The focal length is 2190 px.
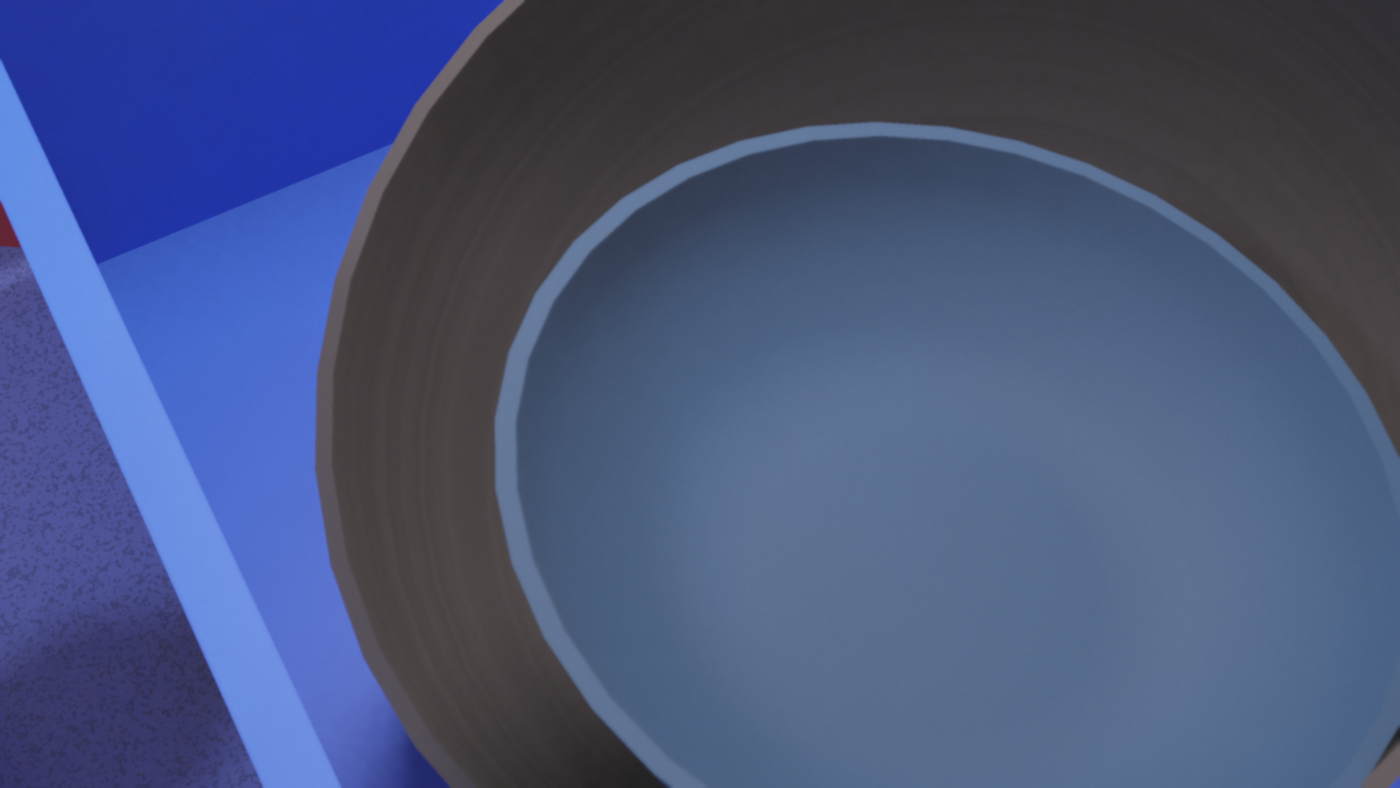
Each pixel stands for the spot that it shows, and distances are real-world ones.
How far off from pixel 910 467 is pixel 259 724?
0.128m

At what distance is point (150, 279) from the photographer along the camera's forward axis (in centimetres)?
57.0

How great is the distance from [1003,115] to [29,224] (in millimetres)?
186

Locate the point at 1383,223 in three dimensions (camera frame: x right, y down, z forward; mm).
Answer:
(115, -29, 369)

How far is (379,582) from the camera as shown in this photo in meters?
0.358

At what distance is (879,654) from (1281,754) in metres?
0.061

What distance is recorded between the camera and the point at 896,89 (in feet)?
1.361

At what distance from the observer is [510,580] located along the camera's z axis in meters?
0.388

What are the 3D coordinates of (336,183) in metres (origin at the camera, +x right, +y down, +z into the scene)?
(-0.097, -0.056, 0.586)

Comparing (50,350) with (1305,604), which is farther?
(50,350)

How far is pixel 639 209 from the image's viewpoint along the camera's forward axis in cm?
34.3

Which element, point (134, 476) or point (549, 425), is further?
point (549, 425)

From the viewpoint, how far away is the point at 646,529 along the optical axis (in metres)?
0.337

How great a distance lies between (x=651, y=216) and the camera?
0.345m

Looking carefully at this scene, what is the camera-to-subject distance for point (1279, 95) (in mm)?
381

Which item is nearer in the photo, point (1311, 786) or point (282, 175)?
point (1311, 786)

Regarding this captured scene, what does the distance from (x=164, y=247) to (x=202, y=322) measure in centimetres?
2.7

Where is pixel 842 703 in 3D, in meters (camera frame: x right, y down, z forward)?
(0.021, 0.046, 0.328)

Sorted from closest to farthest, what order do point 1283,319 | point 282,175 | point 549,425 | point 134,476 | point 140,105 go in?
point 134,476
point 549,425
point 1283,319
point 140,105
point 282,175

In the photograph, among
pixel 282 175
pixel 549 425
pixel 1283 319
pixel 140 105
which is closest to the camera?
pixel 549 425

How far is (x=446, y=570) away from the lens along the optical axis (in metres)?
0.377

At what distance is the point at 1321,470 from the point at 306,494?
27.2cm

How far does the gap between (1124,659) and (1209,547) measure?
2.5 centimetres
